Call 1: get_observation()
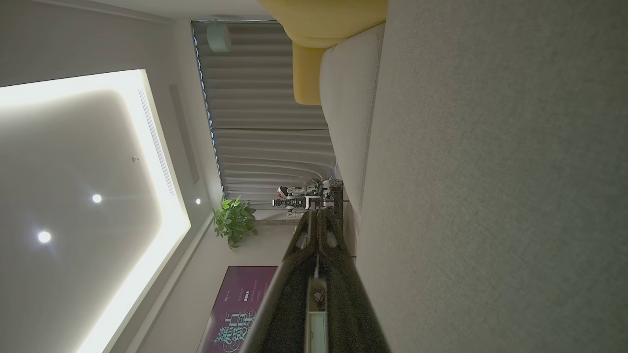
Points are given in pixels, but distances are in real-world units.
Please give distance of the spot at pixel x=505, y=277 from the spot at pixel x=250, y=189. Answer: 465.3 cm
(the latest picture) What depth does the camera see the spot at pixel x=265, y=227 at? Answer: 413.7 cm
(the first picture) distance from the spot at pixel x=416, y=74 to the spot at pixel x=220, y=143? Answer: 433.9 cm
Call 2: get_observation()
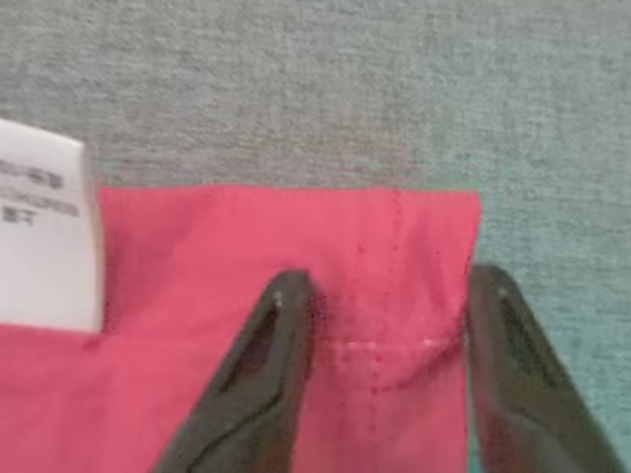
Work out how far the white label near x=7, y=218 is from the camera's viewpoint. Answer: 10.6 cm
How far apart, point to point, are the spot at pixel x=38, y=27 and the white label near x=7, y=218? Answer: 5.6 cm
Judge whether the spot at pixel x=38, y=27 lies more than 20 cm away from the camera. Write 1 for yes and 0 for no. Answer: 0
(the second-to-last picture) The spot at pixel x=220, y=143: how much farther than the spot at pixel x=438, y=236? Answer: 399.0 cm
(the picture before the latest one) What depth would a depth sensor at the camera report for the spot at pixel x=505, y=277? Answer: 15.0 cm
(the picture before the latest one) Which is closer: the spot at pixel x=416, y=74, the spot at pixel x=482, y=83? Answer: the spot at pixel x=482, y=83
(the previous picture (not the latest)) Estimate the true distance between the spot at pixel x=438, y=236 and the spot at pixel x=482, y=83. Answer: 12.9 cm
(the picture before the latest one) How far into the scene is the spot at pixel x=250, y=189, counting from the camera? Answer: 461.4 cm
